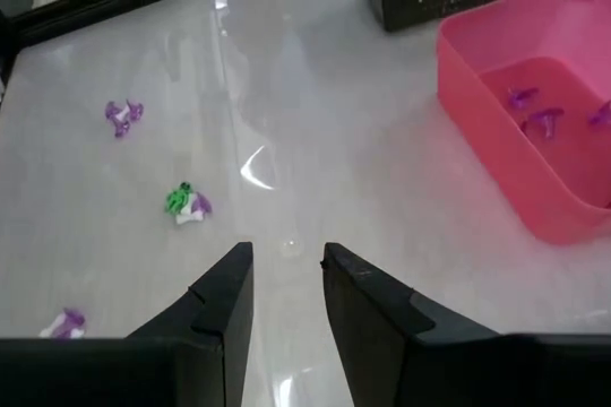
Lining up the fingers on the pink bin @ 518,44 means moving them 0.210 m to the right and 0.072 m up.
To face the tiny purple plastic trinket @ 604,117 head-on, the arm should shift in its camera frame up.
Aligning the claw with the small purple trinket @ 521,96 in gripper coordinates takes 0.204 m to the right and 0.031 m up.
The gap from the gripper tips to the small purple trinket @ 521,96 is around 0.300 m.
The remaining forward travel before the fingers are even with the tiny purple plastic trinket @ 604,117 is 0.187 m.
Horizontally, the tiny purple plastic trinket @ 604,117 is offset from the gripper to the right.
